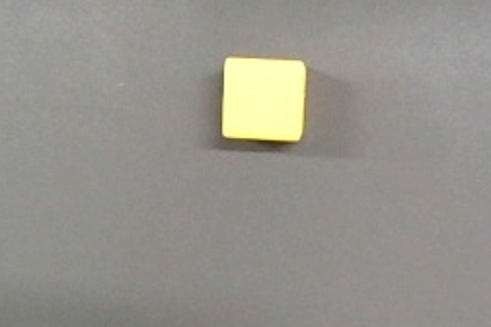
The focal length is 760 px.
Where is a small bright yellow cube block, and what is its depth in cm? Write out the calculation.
Position in the image: (264, 90)
Endpoints: (222, 97), (304, 102)
Apparent span = √((304 − 222)² + (102 − 97)²) = 82 px
True span ≈ 5.2 cm
Distance = focal length × true span / apparent span = 760 × 5.2 / 82 = 48.2 cm
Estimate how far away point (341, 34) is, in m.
0.518
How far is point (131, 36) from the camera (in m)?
0.524
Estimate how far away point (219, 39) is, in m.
0.522
